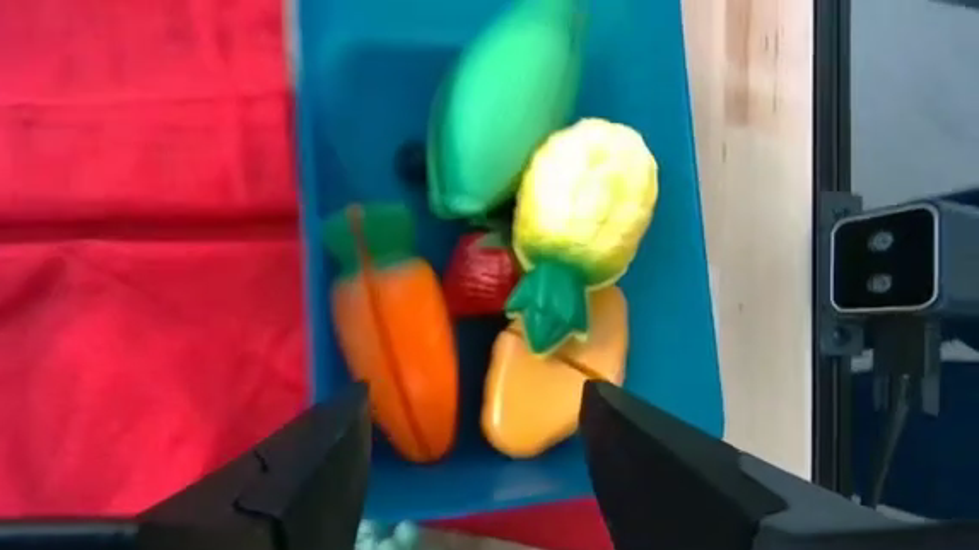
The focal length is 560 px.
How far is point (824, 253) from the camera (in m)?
0.26
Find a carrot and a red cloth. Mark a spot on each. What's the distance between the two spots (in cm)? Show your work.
Carrot: pixel (392, 323), depth ≈ 18.2 cm
Red cloth: pixel (96, 342), depth ≈ 19.6 cm
Difference in the image plane ≈ 10.7 cm
Depth difference = 19.6 − 18.2 = 1.4 cm
Straight-line distance = √(difference in the image plane² + depth difference²) = √(10.7² + 1.4²) = 10.8 cm
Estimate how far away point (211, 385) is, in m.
0.20
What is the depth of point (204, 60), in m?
0.21
